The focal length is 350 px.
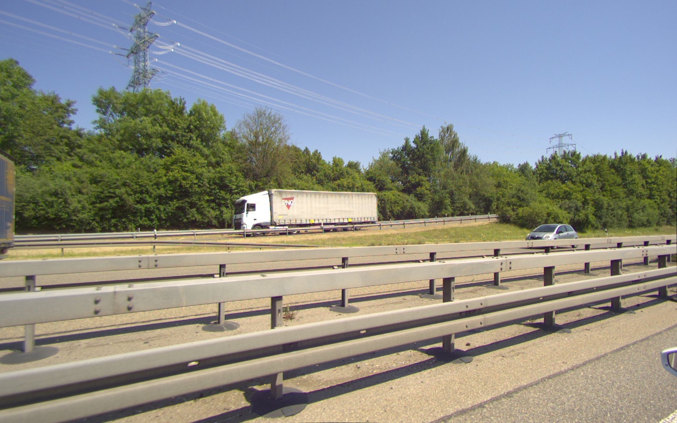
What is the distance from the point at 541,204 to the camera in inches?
1871

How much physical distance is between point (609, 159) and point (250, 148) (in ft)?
202

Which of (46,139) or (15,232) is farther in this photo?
(46,139)

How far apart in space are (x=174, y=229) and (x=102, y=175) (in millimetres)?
8099

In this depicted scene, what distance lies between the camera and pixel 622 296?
6565 millimetres

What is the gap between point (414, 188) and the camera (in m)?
59.8

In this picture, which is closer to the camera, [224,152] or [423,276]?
[423,276]

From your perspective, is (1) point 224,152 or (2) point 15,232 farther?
(1) point 224,152

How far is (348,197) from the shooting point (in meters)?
37.9

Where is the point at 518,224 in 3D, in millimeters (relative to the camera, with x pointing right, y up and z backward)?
(23705, -1329, -46456)

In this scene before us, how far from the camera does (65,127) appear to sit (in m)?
34.0

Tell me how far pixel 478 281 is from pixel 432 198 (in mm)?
56709

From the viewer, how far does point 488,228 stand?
41616mm

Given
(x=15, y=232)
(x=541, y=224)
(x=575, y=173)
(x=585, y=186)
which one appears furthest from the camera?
(x=575, y=173)

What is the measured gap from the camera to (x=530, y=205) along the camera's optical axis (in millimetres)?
45780

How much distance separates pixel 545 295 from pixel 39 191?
14.5 m

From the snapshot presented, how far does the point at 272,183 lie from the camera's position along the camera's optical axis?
42326mm

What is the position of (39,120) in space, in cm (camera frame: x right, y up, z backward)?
(-2698, 808, -3103)

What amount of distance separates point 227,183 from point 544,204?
136 feet

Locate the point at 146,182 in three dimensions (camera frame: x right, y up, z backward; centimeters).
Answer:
(-1851, 289, -3305)

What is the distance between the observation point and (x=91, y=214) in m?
30.4

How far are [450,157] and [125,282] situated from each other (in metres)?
70.4

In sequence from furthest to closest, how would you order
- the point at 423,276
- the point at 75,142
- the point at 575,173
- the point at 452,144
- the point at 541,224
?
1. the point at 452,144
2. the point at 575,173
3. the point at 541,224
4. the point at 75,142
5. the point at 423,276
